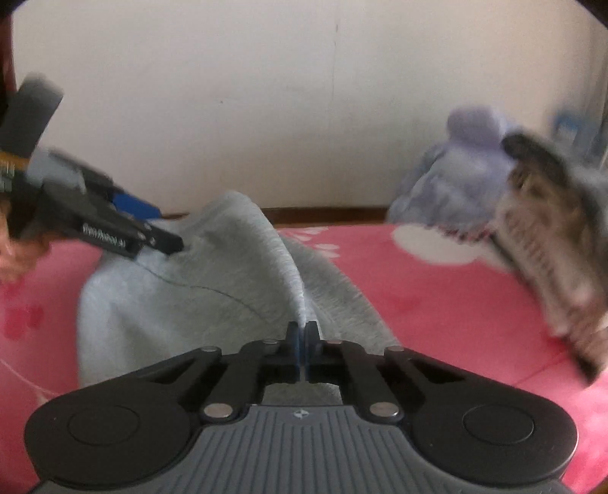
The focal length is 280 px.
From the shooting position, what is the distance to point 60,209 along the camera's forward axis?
12.5 centimetres

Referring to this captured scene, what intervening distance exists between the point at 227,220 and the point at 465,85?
3.442 ft

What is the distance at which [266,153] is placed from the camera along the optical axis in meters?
0.907

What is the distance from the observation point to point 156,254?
20.6 centimetres

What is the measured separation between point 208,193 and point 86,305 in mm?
901

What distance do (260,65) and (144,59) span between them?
37.2 cm

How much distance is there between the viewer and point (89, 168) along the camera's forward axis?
204mm

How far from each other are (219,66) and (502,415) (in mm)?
931

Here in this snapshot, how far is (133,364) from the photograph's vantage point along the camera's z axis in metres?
0.142

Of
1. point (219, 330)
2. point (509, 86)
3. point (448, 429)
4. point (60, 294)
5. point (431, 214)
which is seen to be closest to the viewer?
point (448, 429)

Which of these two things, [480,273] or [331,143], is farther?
[331,143]

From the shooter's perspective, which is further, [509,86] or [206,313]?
[509,86]

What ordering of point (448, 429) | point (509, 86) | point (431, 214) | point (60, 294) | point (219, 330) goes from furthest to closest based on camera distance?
point (509, 86) > point (431, 214) > point (60, 294) > point (219, 330) > point (448, 429)

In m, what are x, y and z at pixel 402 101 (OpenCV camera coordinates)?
(0.338, -0.540, 0.815)

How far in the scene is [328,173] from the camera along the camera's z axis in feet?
3.240

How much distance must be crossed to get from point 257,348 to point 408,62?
98.7cm

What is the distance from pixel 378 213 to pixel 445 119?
1.540 feet

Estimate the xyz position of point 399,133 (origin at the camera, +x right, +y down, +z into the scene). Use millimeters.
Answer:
(341, -451, 897)

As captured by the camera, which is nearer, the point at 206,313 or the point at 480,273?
the point at 206,313

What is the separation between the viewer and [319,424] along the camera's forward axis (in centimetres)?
5.4

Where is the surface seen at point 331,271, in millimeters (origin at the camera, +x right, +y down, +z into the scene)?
(19, 7, 196)

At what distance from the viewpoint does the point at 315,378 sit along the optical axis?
0.308 ft

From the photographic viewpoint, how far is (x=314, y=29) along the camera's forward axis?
63.1 cm
